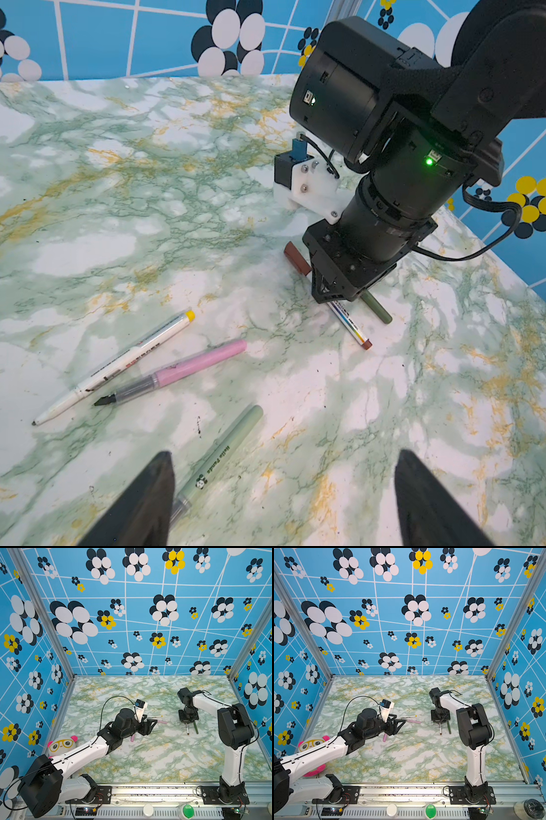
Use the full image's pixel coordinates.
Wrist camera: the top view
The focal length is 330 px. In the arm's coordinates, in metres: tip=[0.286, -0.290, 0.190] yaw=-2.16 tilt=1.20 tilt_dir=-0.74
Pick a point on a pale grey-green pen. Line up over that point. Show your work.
Pale grey-green pen: at (224, 452)
Spot straight below the gripper: (184, 531)
Gap right in the picture ≈ 0.019 m
Gap up in the picture ≈ 0.044 m
Picture right, in the arm's axes = (cos(yaw), sin(yaw)) = (cos(-2.16), sin(-2.16)) = (-0.556, -0.831)
Picture up, in the arm's axes = (-sin(yaw), cos(yaw)) = (0.831, -0.556)
Move = gap right * picture right + gap up * picture up = 0.019 * (-0.556, -0.831) + 0.044 * (0.831, -0.556) = (0.026, -0.040) m
Goal = tip + move = (0.286, -0.290) + (0.026, -0.040) = (0.312, -0.330) m
Distance to move = sqrt(0.026^2 + (-0.040)^2) = 0.048 m
Lined up already (within 0.02 m)? 0.048 >= 0.02, so no
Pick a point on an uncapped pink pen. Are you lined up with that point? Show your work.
Uncapped pink pen: at (194, 363)
Spot straight below the gripper: (184, 531)
Gap right in the picture ≈ -0.013 m, after correcting for the viewing angle (in raw pixels, the point is right of the landing spot)
Gap up in the picture ≈ 0.104 m
Picture right, in the arm's axes = (cos(yaw), sin(yaw)) = (cos(-2.16), sin(-2.16)) = (-0.556, -0.831)
Picture up, in the arm's axes = (-sin(yaw), cos(yaw)) = (0.831, -0.556)
Move = gap right * picture right + gap up * picture up = -0.013 * (-0.556, -0.831) + 0.104 * (0.831, -0.556) = (0.094, -0.047) m
Goal = tip + move = (0.286, -0.290) + (0.094, -0.047) = (0.380, -0.337) m
Distance to move = sqrt(0.094^2 + (-0.047)^2) = 0.105 m
Lined up (within 0.02 m)? 0.105 >= 0.02, so no
